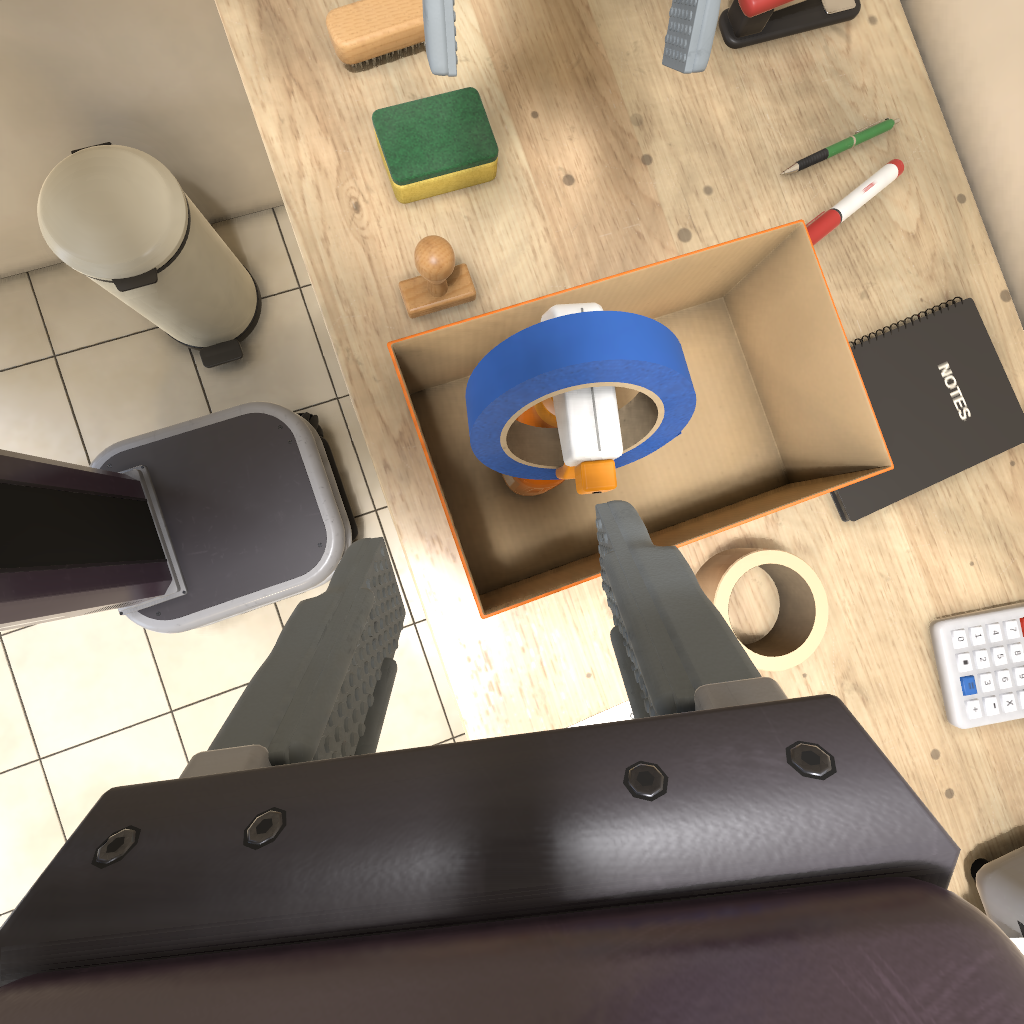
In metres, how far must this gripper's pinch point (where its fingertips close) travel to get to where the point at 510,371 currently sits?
0.098

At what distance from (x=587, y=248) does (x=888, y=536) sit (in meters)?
0.392

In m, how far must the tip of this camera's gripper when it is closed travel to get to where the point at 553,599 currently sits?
0.306

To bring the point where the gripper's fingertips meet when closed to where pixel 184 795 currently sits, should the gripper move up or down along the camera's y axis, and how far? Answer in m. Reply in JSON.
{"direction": "down", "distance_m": 0.021}

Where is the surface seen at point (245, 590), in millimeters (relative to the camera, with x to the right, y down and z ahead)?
(-527, 155, 1008)

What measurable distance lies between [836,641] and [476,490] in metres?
0.361

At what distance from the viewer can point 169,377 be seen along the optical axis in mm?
1254

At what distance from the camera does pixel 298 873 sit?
0.053 m

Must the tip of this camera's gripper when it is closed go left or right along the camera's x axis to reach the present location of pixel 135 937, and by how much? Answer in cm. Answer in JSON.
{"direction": "left", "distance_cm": 3.2}

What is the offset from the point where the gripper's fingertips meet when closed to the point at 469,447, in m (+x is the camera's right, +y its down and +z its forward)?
(-0.032, -0.071, 0.294)

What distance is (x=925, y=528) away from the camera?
48.8cm

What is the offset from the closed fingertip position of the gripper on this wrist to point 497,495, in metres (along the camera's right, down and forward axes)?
(-0.008, -0.029, 0.294)

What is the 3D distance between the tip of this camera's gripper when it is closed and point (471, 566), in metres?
0.291

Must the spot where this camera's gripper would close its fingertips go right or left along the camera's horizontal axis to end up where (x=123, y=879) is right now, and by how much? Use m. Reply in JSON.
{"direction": "left", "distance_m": 0.037}

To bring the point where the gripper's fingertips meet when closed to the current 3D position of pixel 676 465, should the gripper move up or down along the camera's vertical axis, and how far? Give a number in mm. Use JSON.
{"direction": "up", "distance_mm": 57}

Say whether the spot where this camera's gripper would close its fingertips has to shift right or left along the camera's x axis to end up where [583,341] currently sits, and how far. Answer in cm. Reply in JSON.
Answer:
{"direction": "right", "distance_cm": 3.4}

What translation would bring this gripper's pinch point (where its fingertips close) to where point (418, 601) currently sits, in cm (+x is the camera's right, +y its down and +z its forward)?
(-23.0, 21.0, 112.8)

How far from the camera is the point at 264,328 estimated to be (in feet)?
4.208

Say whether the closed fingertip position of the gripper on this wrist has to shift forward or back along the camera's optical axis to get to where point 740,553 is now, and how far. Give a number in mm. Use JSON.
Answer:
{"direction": "forward", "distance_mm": 278}

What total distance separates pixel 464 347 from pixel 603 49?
355 millimetres
